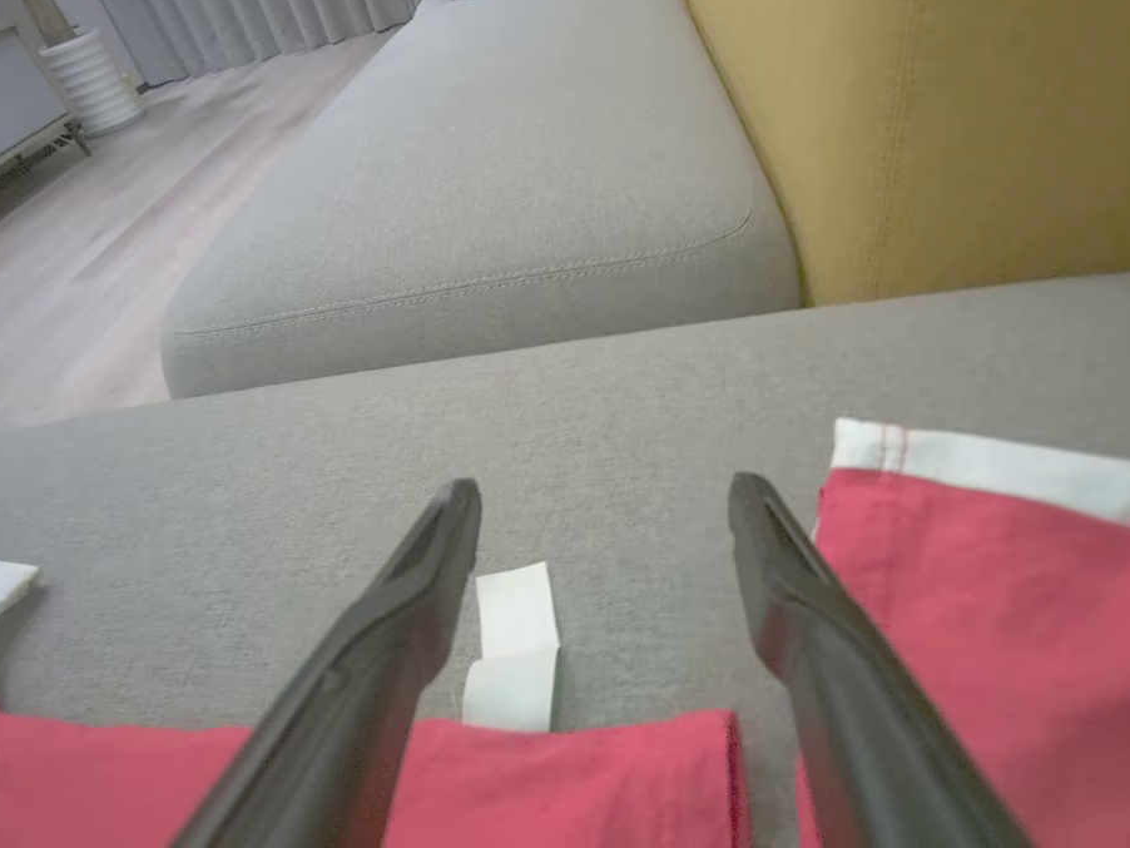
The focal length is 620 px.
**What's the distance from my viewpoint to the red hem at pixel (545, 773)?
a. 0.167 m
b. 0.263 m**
a

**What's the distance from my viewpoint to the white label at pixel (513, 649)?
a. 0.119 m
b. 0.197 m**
b

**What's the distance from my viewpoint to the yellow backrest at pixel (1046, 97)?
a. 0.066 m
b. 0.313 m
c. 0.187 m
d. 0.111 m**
b

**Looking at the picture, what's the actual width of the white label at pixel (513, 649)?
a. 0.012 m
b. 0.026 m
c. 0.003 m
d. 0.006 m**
b

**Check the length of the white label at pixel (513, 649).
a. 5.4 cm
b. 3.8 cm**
a

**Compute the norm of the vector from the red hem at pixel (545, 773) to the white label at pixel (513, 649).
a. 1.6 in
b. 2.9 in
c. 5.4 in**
a

